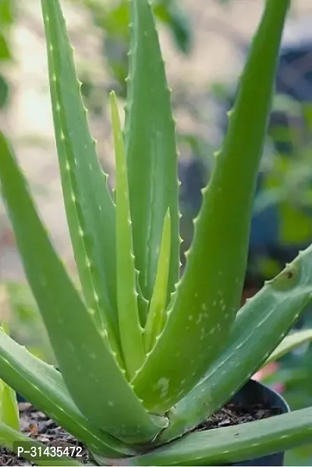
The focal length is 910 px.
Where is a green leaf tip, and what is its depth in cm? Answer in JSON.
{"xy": [126, 258], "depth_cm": 56.2}
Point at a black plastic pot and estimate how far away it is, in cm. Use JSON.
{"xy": [256, 398], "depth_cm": 66.8}
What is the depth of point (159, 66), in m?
0.634
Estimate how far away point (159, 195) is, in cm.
63.3
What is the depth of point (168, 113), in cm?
63.8
